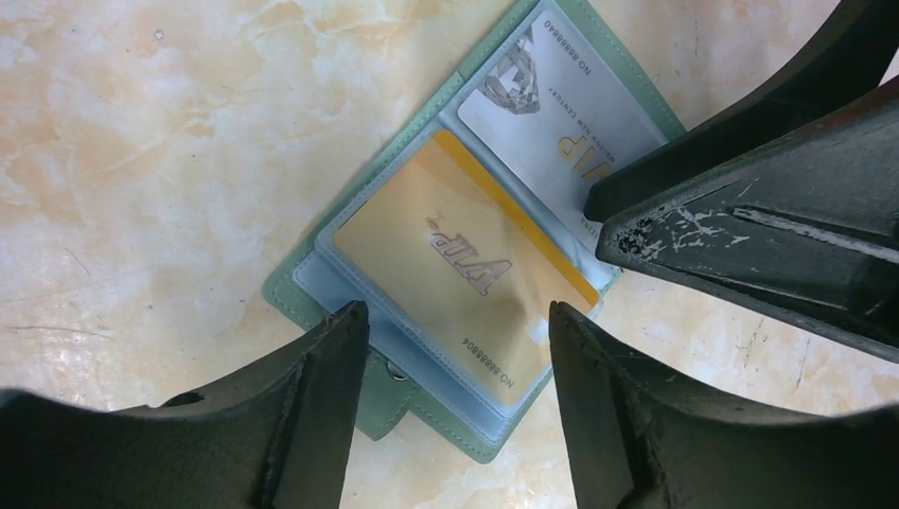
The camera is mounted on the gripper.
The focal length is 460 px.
[INFO] the white VIP card seen at (550,110) lateral offset from the fingertips: right by 0.036 m
[INFO] the gold card seen at (441,239) lateral position vs fingertips: left by 0.006 m
[INFO] gripper advance to level with the gold card seen at (441,239): 0.030 m
[INFO] the white VIP card seen at (550,110) forward distance from tips along the tool axis: 0.076 m
